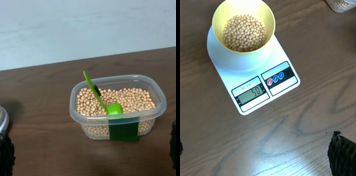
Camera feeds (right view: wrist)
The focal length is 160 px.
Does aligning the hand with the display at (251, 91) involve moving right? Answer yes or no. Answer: no
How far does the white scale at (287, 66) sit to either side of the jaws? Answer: right: 6.8 cm
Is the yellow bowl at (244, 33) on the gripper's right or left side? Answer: left
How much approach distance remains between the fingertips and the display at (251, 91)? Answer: 23.4 cm
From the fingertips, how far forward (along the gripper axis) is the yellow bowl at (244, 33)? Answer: 27.2 cm
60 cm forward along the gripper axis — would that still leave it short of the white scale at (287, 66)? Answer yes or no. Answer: no
